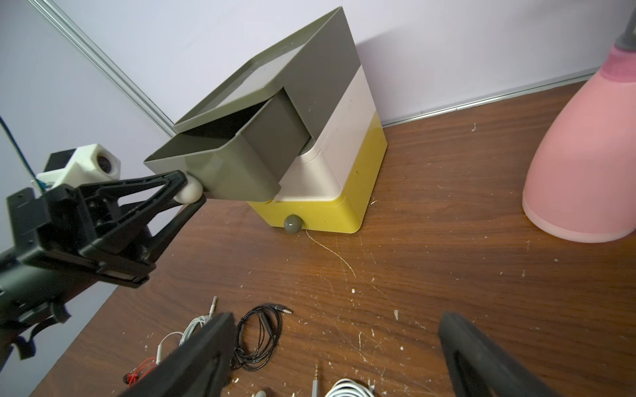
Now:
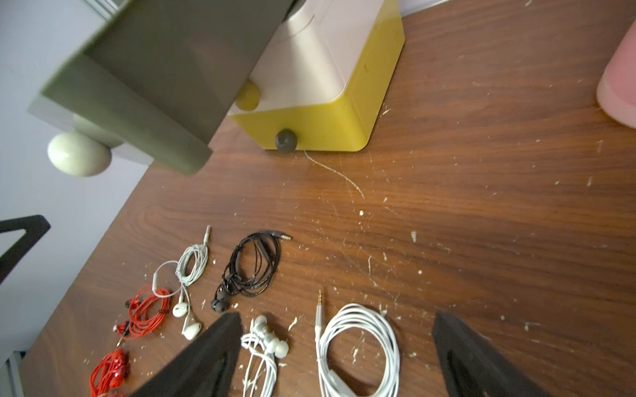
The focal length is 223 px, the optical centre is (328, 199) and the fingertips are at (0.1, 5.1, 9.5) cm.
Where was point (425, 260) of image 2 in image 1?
[405, 337]
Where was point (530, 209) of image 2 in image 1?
[484, 295]
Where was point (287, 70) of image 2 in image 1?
[298, 179]
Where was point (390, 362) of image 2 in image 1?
out of view
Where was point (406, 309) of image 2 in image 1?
[391, 384]
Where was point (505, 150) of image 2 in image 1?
[463, 243]
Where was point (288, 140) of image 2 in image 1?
[295, 223]
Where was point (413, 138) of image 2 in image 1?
[395, 227]
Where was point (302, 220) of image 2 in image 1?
[302, 295]
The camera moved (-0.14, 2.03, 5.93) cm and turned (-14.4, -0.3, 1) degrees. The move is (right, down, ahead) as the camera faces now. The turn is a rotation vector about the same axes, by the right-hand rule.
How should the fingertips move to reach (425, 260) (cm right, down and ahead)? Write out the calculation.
In image 1: (405, 337)
Lens distortion: small
With the camera's turn undone = (405, 337) rotated by (14.4, 0.3, -1) degrees = (400, 268)
Parallax in x = 400 − 425 = -25 px
Pixels from centre = 400 − 328 = 72 px
Depth = (focal length × move right − pixels from centre × move ahead) ÷ parallax = (223 × (-0.14) − 72 × 5.93) ÷ (-25) = (-31.22 − 426.96) ÷ (-25) = -458.18 ÷ (-25) = 18.3 cm
Right of the camera ≈ 7.9 cm
Down from the camera ≈ 4.7 cm
From the fingertips = (right, down, depth) − fingertips = (7.9, 4.7, 18.3) − (0.1, 5.1, 9.5) = (7.8, -0.4, 8.8) cm
If I closed now, would that point be between the fingertips? no
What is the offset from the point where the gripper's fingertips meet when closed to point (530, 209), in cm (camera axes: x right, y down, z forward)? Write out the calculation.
In image 1: (484, 295)
Lens distortion: small
With the camera's turn undone = (484, 295) rotated by (14.4, 0.3, -1) degrees = (476, 232)
Parallax in x = 476 − 530 = -54 px
Pixels from centre = 476 − 328 = 148 px
Depth = (focal length × move right − pixels from centre × move ahead) ÷ parallax = (223 × (-0.14) − 148 × 5.93) ÷ (-54) = (-31.22 − 877.64) ÷ (-54) = -908.86 ÷ (-54) = 16.8 cm
Right of the camera = (x − centre x) × depth ÷ focal length = (530 − 328) × 16.8 ÷ 223 = 15.2 cm
Down from the camera = (y − centre y) × depth ÷ focal length = (209 − 199) × 16.8 ÷ 223 = 0.8 cm
From the fingertips = (right, down, depth) − fingertips = (15.2, 0.8, 16.8) − (0.1, 5.1, 9.5) = (15.1, -4.3, 7.3) cm
If I closed now, would that point be between the fingertips? no
